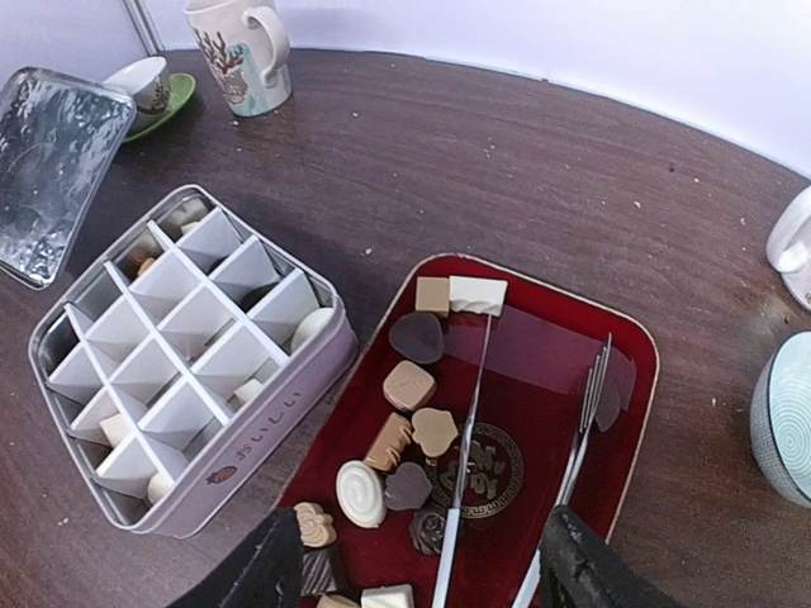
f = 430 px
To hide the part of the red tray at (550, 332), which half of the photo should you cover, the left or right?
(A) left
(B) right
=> (B)
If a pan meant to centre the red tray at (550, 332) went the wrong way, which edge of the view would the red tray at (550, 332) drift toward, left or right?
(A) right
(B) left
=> (A)
